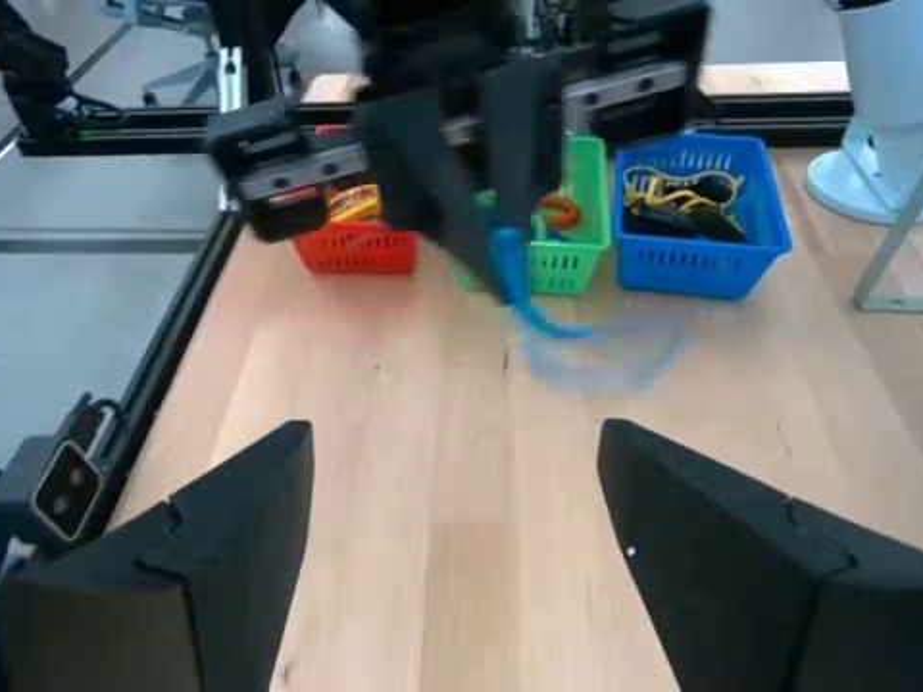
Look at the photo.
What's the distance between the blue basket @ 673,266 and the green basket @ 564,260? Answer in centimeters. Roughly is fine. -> 8 cm
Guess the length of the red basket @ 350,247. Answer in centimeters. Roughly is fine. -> 10 cm
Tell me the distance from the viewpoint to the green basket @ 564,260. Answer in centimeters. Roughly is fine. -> 44 cm
